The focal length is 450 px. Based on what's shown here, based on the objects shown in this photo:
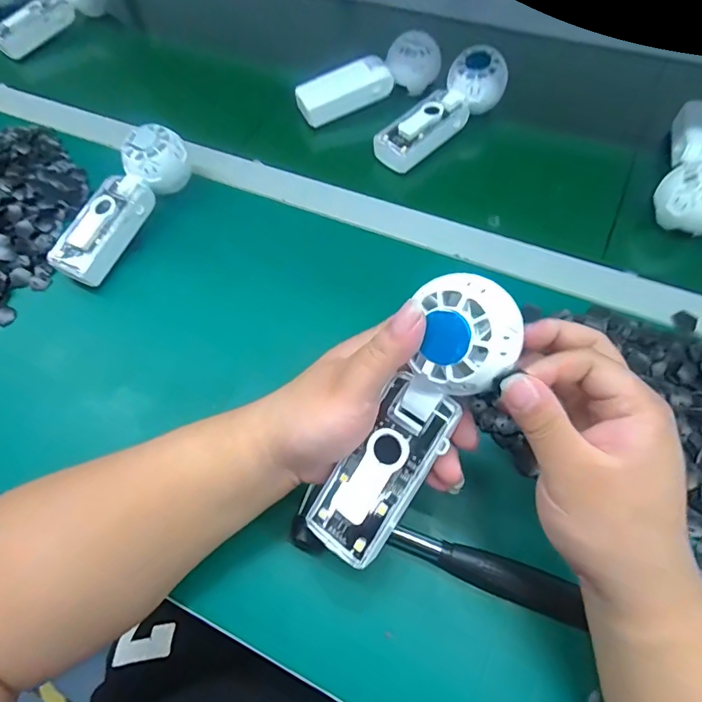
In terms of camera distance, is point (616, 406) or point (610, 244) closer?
point (616, 406)

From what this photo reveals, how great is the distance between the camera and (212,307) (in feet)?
1.710

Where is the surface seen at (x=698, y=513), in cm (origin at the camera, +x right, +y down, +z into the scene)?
(23.5, 11.0, 30.6)

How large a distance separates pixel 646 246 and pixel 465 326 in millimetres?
327

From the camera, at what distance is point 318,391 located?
244 millimetres

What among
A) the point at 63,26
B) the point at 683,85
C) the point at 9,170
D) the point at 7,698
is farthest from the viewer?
the point at 63,26

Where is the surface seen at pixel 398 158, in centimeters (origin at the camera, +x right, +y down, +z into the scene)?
(4.9, -20.1, 47.2)

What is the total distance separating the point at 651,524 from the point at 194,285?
0.455 m

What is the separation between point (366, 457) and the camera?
25.9 centimetres

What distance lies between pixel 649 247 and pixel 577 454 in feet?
1.060

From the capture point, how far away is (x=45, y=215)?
0.458 meters

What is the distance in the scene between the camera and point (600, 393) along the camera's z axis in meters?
0.229

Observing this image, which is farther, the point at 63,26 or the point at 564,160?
the point at 63,26

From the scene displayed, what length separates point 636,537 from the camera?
0.204 metres

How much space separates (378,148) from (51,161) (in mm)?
357

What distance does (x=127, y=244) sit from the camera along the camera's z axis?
438 mm

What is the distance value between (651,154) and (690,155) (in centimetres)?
7.1

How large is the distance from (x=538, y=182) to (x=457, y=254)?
0.554 feet

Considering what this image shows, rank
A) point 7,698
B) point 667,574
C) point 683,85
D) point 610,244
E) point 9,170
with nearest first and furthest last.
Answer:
point 667,574 → point 7,698 → point 610,244 → point 9,170 → point 683,85

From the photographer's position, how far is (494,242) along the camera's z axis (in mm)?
426

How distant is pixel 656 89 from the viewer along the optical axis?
0.544 metres

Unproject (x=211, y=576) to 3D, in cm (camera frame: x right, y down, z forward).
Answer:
(-9.8, 15.8, 31.7)

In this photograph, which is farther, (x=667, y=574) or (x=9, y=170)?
(x=9, y=170)
